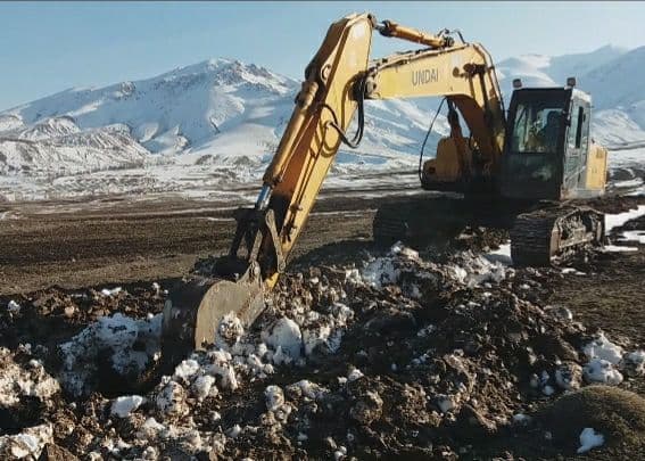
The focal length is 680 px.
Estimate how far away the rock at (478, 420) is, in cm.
488.7
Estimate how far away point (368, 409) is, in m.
4.746
